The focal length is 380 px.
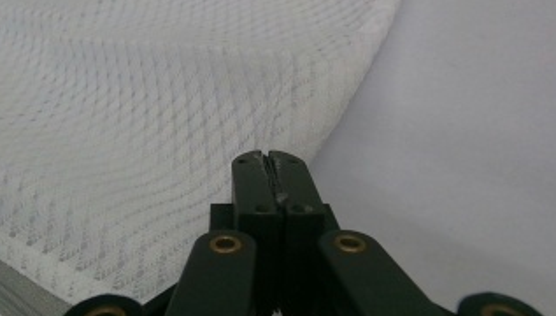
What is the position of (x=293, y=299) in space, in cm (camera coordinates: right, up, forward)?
(0.3, -2.9, 7.9)

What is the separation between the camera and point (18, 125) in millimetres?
162

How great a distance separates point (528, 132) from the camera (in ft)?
0.48

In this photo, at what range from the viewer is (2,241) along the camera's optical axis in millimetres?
119

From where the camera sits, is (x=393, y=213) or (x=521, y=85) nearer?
(x=393, y=213)

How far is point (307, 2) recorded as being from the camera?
19.4 centimetres

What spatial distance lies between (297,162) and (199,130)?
0.201 ft

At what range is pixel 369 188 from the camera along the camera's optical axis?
0.14 m

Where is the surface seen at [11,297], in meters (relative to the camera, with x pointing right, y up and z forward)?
(-0.079, -0.041, 0.104)

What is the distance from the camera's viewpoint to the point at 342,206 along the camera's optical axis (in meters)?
0.14

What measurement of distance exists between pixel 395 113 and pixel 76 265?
0.418 feet

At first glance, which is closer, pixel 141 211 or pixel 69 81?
pixel 141 211

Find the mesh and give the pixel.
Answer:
[90,93]

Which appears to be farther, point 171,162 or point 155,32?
point 155,32

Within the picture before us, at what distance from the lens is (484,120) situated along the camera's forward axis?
5.98 inches

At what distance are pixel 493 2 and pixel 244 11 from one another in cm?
11.7

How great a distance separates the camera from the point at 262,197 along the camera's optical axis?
0.08 metres

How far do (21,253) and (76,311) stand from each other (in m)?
0.08
